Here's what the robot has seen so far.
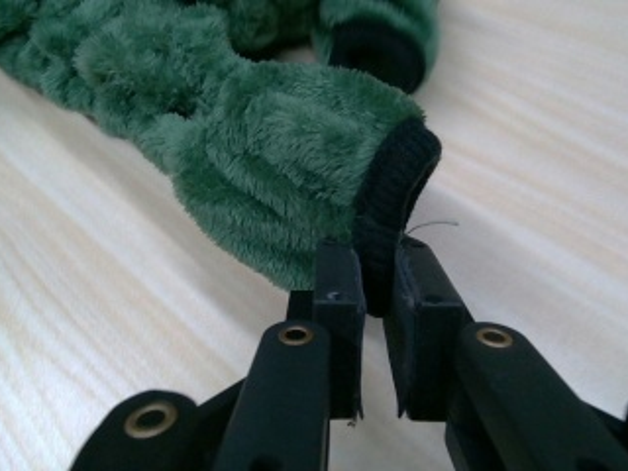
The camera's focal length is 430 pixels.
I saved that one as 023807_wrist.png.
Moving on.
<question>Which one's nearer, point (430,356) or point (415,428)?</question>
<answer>Point (430,356) is nearer the lens.</answer>
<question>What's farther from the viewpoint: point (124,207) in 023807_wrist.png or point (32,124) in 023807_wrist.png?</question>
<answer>That's point (32,124) in 023807_wrist.png.</answer>
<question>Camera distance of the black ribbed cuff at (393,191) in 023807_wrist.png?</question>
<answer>It's about 3.5 inches away.</answer>
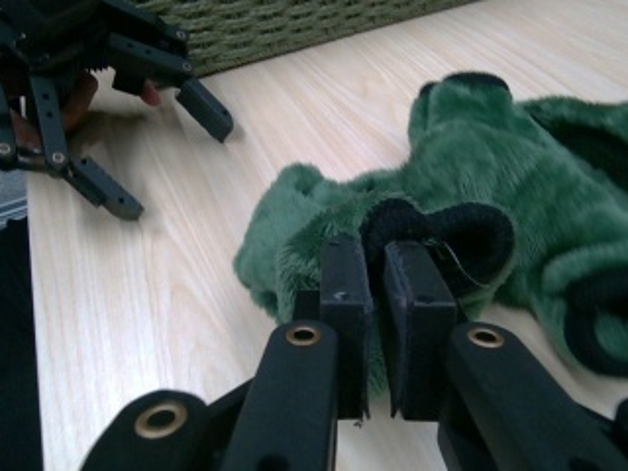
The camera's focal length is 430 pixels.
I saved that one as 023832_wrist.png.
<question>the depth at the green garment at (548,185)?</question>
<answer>Looks like 6.8 inches.</answer>
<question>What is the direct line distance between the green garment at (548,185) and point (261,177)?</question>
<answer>Somewhere around 6.4 inches.</answer>
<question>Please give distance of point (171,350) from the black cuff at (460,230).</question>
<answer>5.7 inches or so.</answer>
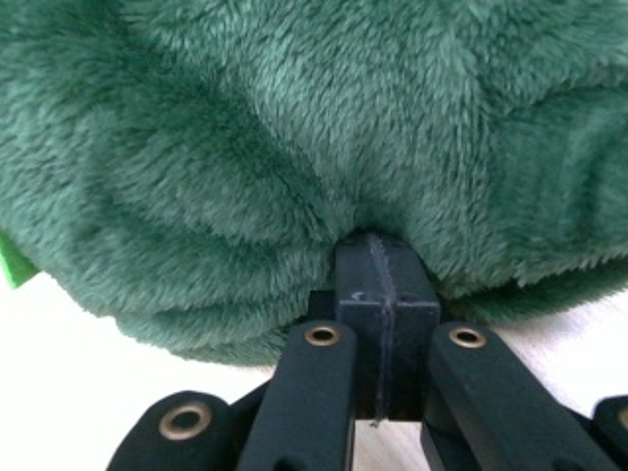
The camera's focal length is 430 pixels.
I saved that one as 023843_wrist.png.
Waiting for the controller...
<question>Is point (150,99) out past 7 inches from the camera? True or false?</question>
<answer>false</answer>
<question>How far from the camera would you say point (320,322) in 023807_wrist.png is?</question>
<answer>That's 2.8 inches.</answer>
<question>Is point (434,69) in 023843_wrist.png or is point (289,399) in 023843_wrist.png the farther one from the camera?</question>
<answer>Point (434,69) in 023843_wrist.png.</answer>
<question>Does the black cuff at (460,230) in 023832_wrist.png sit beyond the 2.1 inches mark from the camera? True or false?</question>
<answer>true</answer>
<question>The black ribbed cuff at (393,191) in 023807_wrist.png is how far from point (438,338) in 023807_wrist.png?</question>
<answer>roughly 1.3 inches</answer>
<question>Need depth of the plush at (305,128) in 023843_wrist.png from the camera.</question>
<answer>Close to 3.9 inches.</answer>
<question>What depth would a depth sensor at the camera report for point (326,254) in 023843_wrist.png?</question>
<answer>I'd estimate 3.8 inches.</answer>
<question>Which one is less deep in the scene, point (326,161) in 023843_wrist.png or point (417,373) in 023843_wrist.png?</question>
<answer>Point (417,373) in 023843_wrist.png sits closer.</answer>
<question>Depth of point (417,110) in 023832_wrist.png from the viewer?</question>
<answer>I'd estimate 9.4 inches.</answer>
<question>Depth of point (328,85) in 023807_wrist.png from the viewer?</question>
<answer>3.8 inches from the camera.</answer>
